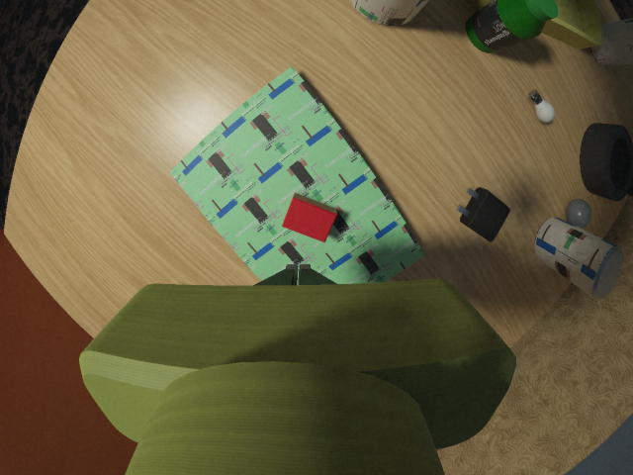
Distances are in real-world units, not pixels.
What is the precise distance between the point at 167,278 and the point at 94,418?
266mm

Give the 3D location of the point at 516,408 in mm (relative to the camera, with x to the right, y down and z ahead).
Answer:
(353, 301, 330)

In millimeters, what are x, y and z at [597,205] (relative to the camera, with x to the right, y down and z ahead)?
(452, -52, 276)

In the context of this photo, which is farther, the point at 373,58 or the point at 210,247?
the point at 210,247

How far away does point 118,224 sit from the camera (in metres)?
0.283

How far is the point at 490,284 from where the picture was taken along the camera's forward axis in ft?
1.032

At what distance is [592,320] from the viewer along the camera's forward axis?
0.300 meters

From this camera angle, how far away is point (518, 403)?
0.334 meters

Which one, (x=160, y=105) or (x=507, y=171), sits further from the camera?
(x=507, y=171)

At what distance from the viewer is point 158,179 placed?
267 millimetres

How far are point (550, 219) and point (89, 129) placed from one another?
0.605m

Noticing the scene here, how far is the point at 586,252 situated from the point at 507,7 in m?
0.262

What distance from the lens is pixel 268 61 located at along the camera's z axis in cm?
23.0

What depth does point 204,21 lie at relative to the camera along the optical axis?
0.210 meters

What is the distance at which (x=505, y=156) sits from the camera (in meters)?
0.259

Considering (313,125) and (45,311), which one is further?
(45,311)

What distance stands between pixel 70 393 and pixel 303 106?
50.0 cm
